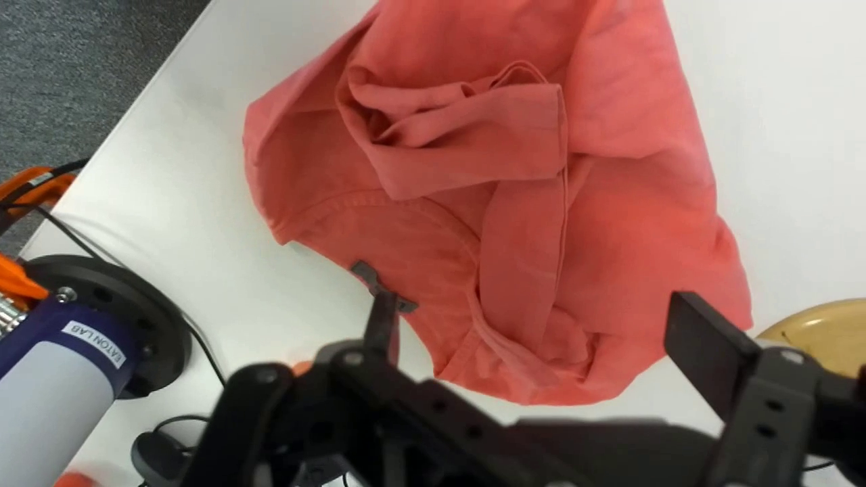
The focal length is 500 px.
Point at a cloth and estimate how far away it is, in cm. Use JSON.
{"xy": [476, 153], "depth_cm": 26.9}
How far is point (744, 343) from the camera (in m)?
0.125
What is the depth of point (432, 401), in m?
0.093
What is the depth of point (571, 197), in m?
0.308
